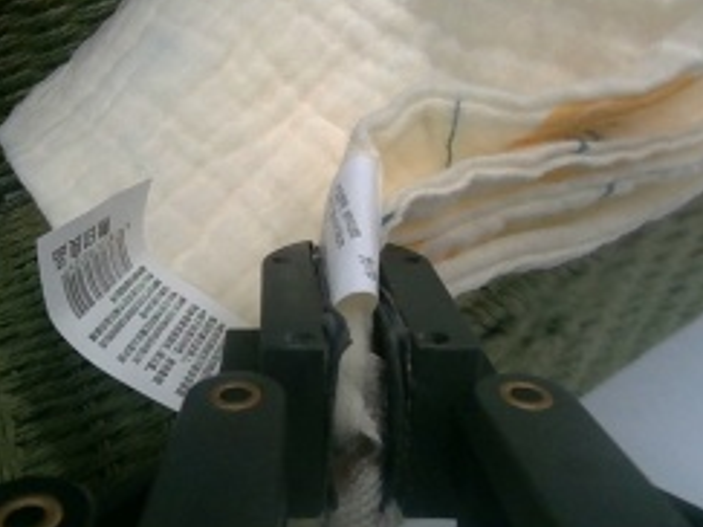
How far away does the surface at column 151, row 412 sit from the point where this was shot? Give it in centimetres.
25 centimetres.

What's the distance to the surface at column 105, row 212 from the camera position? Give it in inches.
6 inches.

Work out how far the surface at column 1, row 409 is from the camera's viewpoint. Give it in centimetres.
24 centimetres.

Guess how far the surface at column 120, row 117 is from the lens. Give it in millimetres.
171 millimetres.

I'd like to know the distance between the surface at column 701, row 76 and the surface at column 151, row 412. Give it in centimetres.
21 centimetres.

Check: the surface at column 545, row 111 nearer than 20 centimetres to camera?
Yes.

